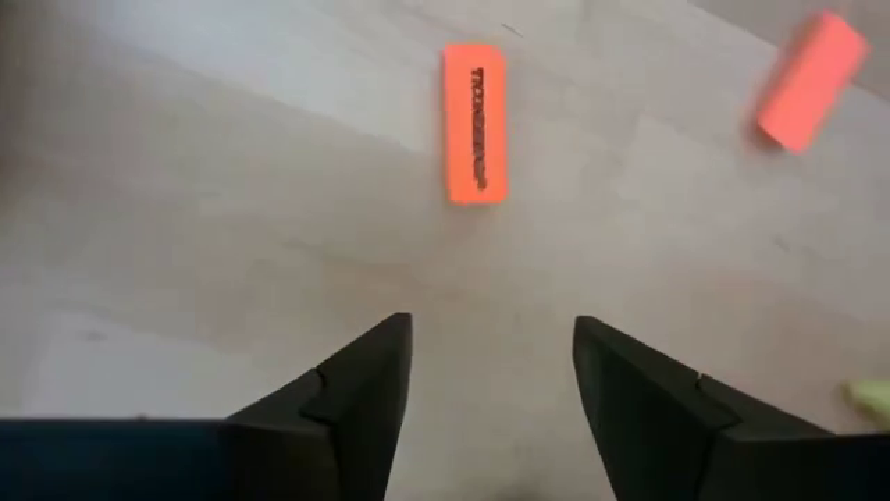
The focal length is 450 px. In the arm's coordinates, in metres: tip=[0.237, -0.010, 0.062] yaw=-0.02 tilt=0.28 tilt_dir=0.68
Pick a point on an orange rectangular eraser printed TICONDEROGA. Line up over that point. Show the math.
Orange rectangular eraser printed TICONDEROGA: pixel (474, 84)
Where the gripper would land: (435, 270)
Offset right in the image ≈ 0.013 m
Offset up in the image ≈ 0.070 m
Image right, in the arm's axes = (cos(yaw), sin(yaw)) = (cos(-0.02), sin(-0.02)) = (1.000, -0.020)
Image up, in the arm's axes = (-sin(yaw), cos(yaw)) = (0.020, 1.000)
Move = offset right × image right + offset up × image up = 0.013 × (1.000, -0.020) + 0.070 × (0.020, 1.000) = (0.014, 0.070) m
Goal = tip + move = (0.237, -0.010) + (0.014, 0.070) = (0.251, 0.060) m
Distance to move = √(0.014² + 0.070²) = 0.071 m
Lined up before moving (within 0.02 m)? 0.071 ≥ 0.02, so no
